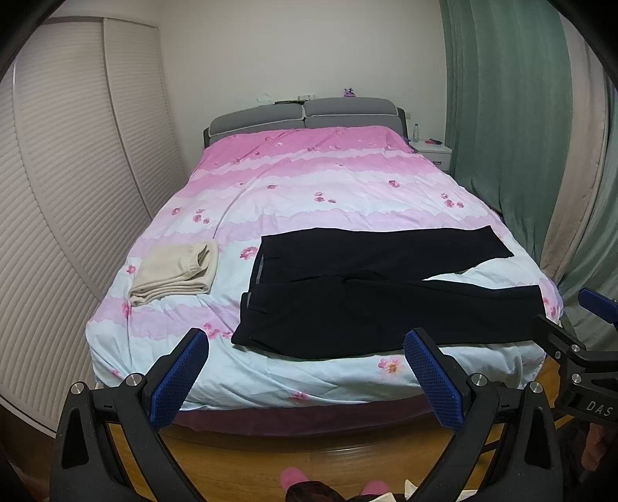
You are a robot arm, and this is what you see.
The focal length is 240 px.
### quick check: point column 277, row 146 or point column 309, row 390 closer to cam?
Looks like point column 309, row 390.

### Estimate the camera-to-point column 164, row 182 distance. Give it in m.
1.80 m.

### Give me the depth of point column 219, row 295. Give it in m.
It's roughly 0.64 m from the lens.

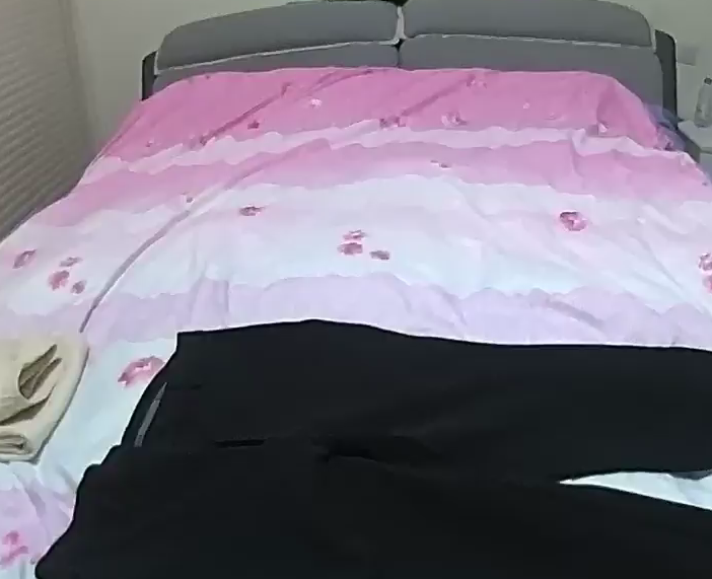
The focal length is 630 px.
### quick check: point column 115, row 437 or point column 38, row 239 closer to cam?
Looks like point column 115, row 437.

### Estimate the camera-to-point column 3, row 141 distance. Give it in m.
1.91 m.

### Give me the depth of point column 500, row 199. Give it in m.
It's roughly 1.08 m from the lens.

